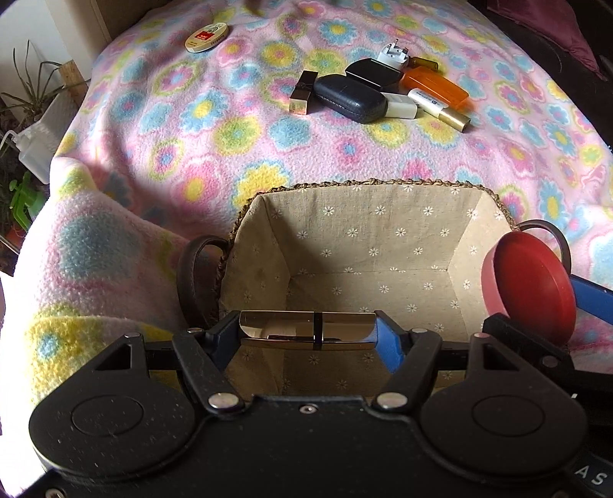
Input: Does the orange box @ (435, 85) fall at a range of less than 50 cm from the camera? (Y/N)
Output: Y
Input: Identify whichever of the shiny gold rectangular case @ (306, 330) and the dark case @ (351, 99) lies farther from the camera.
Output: The dark case
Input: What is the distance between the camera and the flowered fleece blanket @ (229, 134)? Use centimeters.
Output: 27.2 cm
